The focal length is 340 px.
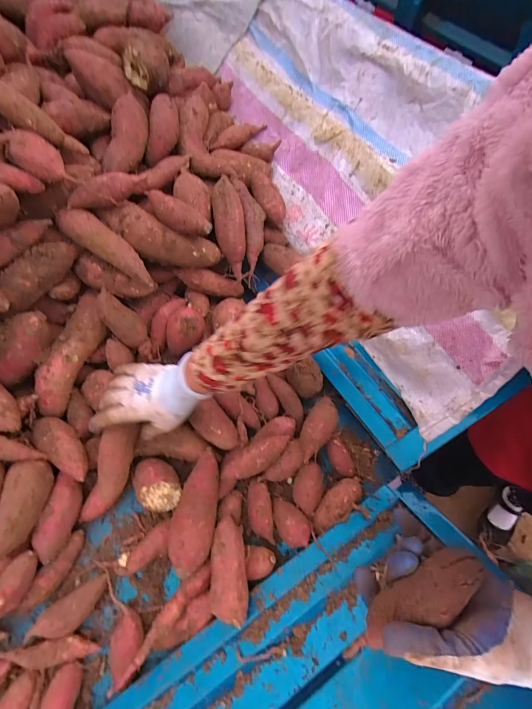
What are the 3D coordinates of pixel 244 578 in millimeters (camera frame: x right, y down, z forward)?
(-26, 273, 416)

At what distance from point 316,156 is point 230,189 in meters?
0.172

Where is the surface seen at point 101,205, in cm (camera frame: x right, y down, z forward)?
(-24.9, -22.6, 51.6)

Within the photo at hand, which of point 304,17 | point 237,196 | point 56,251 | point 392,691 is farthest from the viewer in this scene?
point 304,17

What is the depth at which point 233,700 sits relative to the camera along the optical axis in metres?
0.390

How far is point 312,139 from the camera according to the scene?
607 millimetres

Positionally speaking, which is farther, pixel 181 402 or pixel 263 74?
pixel 263 74

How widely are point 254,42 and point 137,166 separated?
0.443 m

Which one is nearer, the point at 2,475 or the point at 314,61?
the point at 2,475

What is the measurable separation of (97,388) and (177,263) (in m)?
0.236

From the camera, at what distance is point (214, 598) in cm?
40.1

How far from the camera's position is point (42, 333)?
488 millimetres

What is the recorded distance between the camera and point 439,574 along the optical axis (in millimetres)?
287

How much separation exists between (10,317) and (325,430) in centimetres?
47.9

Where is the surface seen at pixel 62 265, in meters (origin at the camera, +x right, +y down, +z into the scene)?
(-0.310, -0.135, 0.520)

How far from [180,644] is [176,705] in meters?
0.052

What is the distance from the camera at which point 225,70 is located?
2.516 feet

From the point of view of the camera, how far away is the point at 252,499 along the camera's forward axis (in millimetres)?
483

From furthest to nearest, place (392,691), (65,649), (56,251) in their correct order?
(56,251) → (65,649) → (392,691)

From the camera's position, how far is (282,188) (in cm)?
64.3

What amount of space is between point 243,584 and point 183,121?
743 mm

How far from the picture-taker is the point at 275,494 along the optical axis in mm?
508

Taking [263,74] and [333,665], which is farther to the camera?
[263,74]
